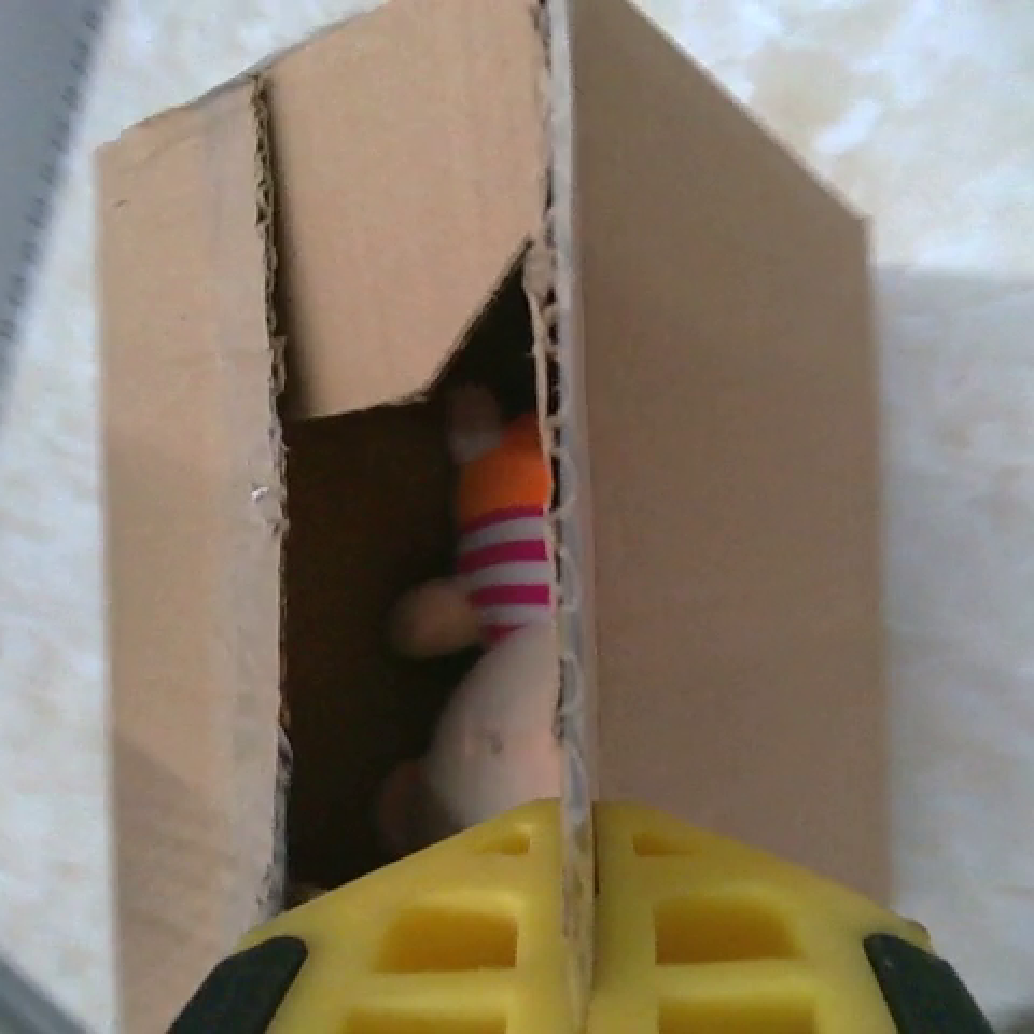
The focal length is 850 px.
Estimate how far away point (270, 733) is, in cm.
16.5
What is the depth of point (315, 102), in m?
0.162
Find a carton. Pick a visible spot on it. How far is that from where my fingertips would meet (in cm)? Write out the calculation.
Where the fingertips would meet: at (574, 846), depth ~ 9.3 cm
Carton: at (505, 192), depth ~ 14.2 cm
Ahead = object depth - fingertip depth = 14.2 - 9.3 = 4.9 cm
Right of the fingertips ~ -1.1 cm
Down from the fingertips ~ -9.1 cm
Total distance = sqrt(ahead**2 + right**2 + down**2) = sqrt(4.9**2 + (-1.1)**2 + (-9.1)**2) = 10.4 cm
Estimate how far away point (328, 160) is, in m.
0.161
